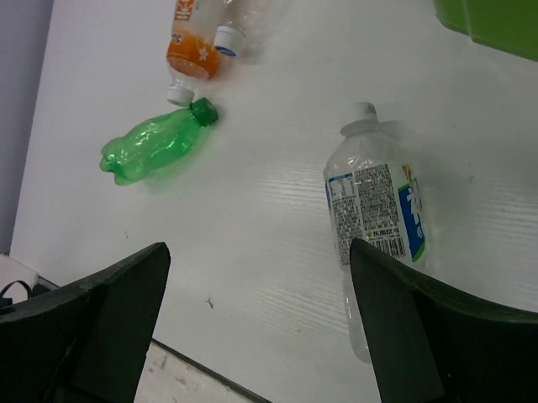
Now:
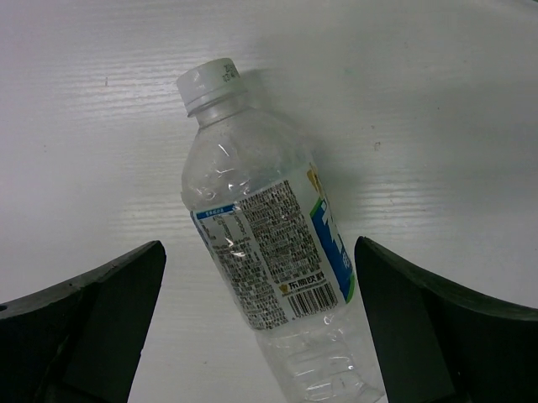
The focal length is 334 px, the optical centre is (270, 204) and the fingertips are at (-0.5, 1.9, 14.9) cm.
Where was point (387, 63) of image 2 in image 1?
[488, 121]
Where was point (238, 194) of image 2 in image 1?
[355, 168]
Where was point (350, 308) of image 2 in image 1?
[415, 266]
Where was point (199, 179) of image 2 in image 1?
[337, 160]
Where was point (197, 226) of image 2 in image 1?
[327, 189]
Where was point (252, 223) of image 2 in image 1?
[360, 187]
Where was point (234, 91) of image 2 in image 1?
[370, 119]
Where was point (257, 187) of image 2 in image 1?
[368, 165]
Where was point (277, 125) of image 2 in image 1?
[393, 142]
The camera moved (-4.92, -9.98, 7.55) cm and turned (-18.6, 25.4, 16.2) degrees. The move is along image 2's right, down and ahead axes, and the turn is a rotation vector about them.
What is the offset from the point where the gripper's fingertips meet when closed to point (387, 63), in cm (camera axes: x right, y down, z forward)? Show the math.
In image 1: (488, 121)
Lens distortion: small
With the camera's turn undone = (488, 121) rotated by (18.6, -25.4, -16.2) degrees = (289, -25)
Parallax in x = 289 - 387 = -98 px
Pixels from centre = 289 - 270 = 19 px
Depth = (focal length · move right - pixels from centre · move ahead) / parallax = (334 · (-4.92) - 19 · 7.55) / (-98) = (-1643.28 - 143.45) / (-98) = -1786.73 / (-98) = 18.2 cm
Right of the camera = (x - centre x) · depth / focal length = (387 - 270) · 18.2 / 334 = 6.4 cm
Down from the camera = (y - centre y) · depth / focal length = (63 - 204) · 18.2 / 334 = -7.7 cm
Offset = (right, down, depth) - fingertips = (6.4, -7.7, 18.2) - (-0.5, 1.9, 14.9) = (6.9, -9.6, 3.3) cm
Between the fingers? no
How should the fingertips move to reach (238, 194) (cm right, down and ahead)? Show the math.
In image 1: (355, 168)
Lens distortion: small
With the camera's turn undone = (355, 168) rotated by (18.6, -25.4, -16.2) degrees = (174, 47)
Parallax in y = 47 - 194 = -147 px
Pixels from centre = 47 - 204 = -157 px
Depth = (focal length · move down - pixels from centre · move ahead) / parallax = (334 · (-9.98) - (-157) · 7.55) / (-147) = (-3333.32 - (-1185.35)) / (-147) = -2147.97 / (-147) = 14.6 cm
Right of the camera = (x - centre x) · depth / focal length = (238 - 270) · 14.6 / 334 = -1.4 cm
Down from the camera = (y - centre y) · depth / focal length = (194 - 204) · 14.6 / 334 = -0.4 cm
Offset = (right, down, depth) - fingertips = (-1.4, -0.4, 14.6) - (-0.5, 1.9, 14.9) = (-0.9, -2.3, -0.3) cm
Between the fingers? no
